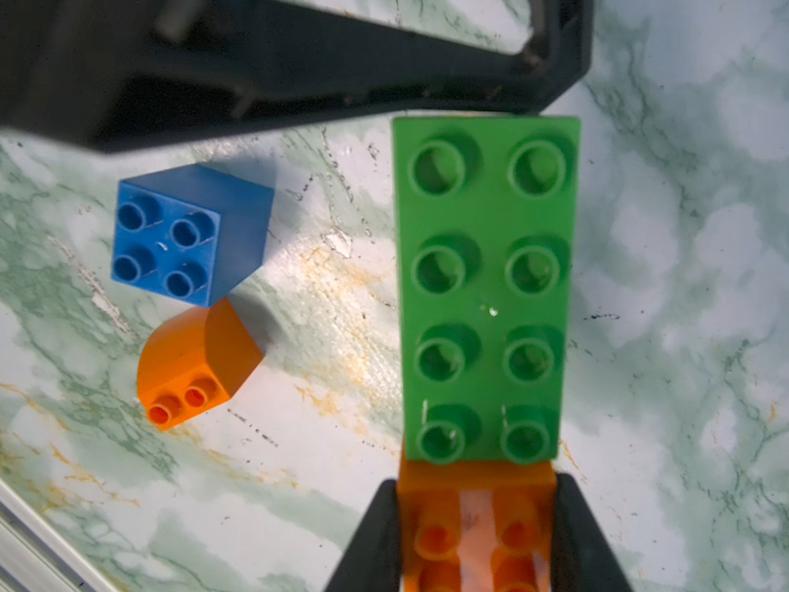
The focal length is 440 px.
Q: If I nudge the green brick at pixel (x=483, y=174) closer to the blue square brick at pixel (x=191, y=216), which way does it travel in the photo, left or right?
A: left
Q: If the green brick at pixel (x=483, y=174) stays put and the blue square brick at pixel (x=191, y=216) is nudged so they separate, which way is the blue square brick at pixel (x=191, y=216) nudged, left or right, as the camera sees it?
A: left
Q: If the camera pans left, will the orange brick at pixel (x=200, y=356) drift toward the middle of the frame?
A: yes
Q: If a flash went off at the camera, which object would its light reach last, the green brick at pixel (x=483, y=174) or the blue square brick at pixel (x=191, y=216)?
A: the blue square brick
